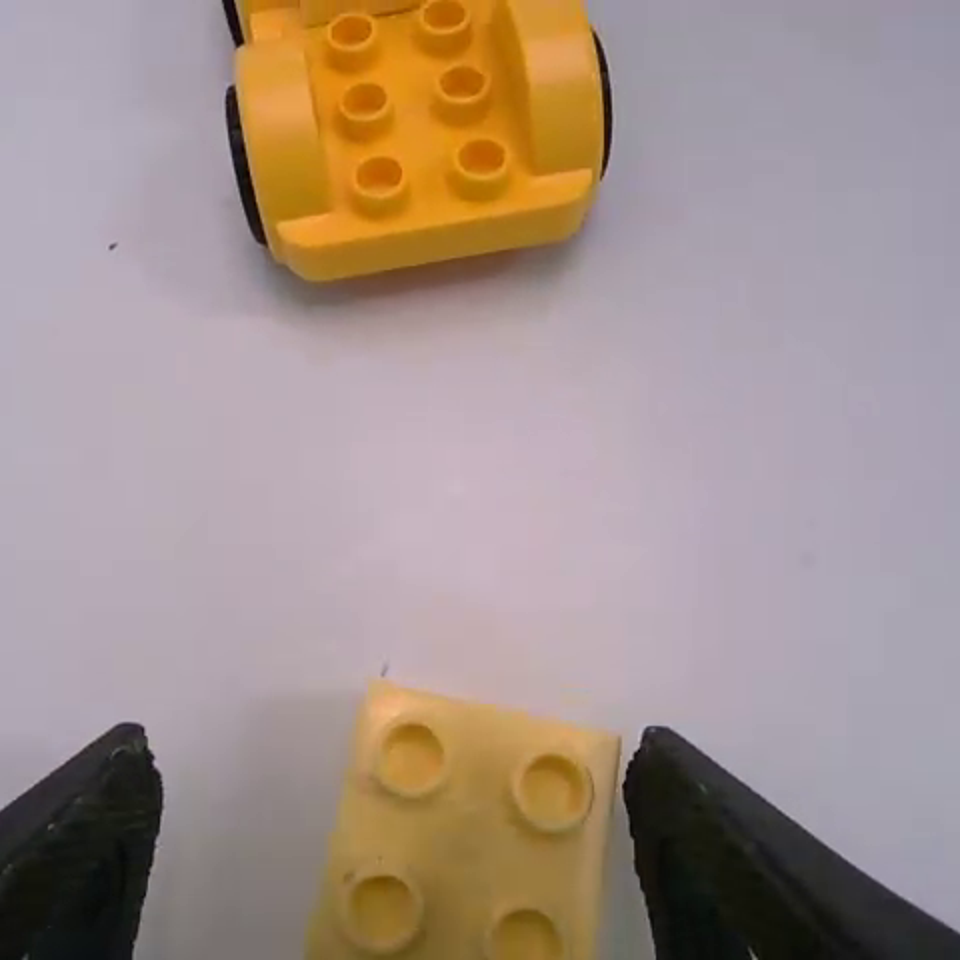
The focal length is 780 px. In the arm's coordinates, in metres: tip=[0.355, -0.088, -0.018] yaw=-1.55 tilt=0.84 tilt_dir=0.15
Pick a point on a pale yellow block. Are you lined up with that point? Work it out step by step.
Pale yellow block: at (477, 857)
Spot straight below the gripper: (389, 770)
Offset right in the image ≈ 0.010 m
Offset up in the image ≈ -0.009 m
Image right, in the arm's axes = (cos(yaw), sin(yaw)) = (cos(-1.55), sin(-1.55)) = (0.021, -1.000)
Image up, in the arm's axes = (-sin(yaw), cos(yaw)) = (1.000, 0.021)
Move = offset right × image right + offset up × image up = 0.010 × (0.021, -1.000) + (-0.009) × (1.000, 0.021) = (-0.009, -0.010) m
Goal = tip + move = (0.355, -0.088) + (-0.009, -0.010) = (0.346, -0.098) m
Distance to move = √((-0.009)² + (-0.010)²) = 0.013 m
Lined up (within 0.02 m)? 0.013 < 0.02, so yes
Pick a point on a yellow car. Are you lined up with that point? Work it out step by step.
Yellow car: at (441, 235)
Spot straight below the gripper: (389, 770)
Offset right in the image ≈ 0.009 m
Offset up in the image ≈ 0.078 m
Image right, in the arm's axes = (cos(yaw), sin(yaw)) = (cos(-1.55), sin(-1.55)) = (0.021, -1.000)
Image up, in the arm's axes = (-sin(yaw), cos(yaw)) = (1.000, 0.021)
Move = offset right × image right + offset up × image up = 0.009 × (0.021, -1.000) + 0.078 × (1.000, 0.021) = (0.078, -0.007) m
Goal = tip + move = (0.355, -0.088) + (0.078, -0.007) = (0.433, -0.095) m
Distance to move = √(0.078² + (-0.007)²) = 0.078 m
Lined up (within 0.02 m)? 0.078 ≥ 0.02, so no
